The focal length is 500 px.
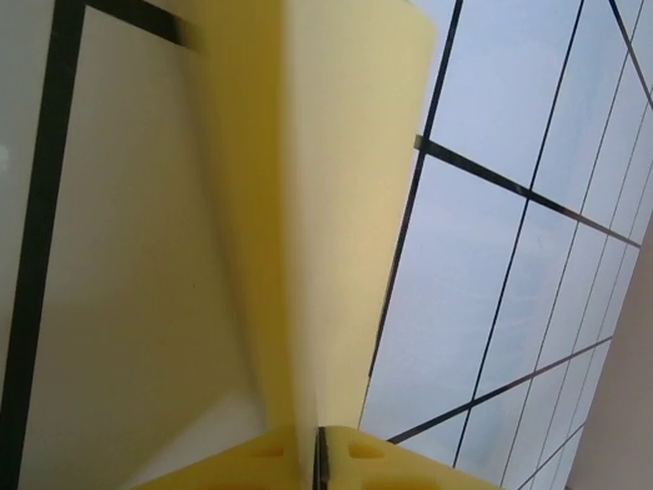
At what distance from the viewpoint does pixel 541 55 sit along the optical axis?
19.5 cm

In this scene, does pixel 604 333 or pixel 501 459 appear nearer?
pixel 501 459

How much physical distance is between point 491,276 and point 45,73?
7.26 inches

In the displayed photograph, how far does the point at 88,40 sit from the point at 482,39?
4.89 inches

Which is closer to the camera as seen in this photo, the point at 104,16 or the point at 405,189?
the point at 104,16

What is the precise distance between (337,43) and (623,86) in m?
0.273

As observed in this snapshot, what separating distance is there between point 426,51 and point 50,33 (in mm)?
94

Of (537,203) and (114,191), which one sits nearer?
(114,191)

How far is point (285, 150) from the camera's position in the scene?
0.330ft

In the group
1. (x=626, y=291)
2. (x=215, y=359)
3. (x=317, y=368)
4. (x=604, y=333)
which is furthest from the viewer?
(x=626, y=291)

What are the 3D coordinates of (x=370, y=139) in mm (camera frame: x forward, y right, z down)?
(121, 10, -25)

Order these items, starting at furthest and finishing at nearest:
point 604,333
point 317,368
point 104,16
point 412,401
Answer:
point 604,333 → point 412,401 → point 317,368 → point 104,16

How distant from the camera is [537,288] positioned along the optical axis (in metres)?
0.270

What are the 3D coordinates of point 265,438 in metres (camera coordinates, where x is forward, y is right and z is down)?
(0.081, -0.010, 0.032)

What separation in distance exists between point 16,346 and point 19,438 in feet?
0.050

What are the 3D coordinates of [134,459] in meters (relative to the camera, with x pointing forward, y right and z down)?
(0.090, -0.037, 0.041)

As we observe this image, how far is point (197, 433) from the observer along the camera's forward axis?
4.00 inches

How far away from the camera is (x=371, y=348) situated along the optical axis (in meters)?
0.145

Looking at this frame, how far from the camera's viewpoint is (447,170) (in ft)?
0.521

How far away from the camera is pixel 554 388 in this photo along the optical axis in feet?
1.217

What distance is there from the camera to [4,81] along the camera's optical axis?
0.062 m

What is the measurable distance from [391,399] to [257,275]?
0.285 feet

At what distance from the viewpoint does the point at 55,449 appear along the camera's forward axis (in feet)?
0.256
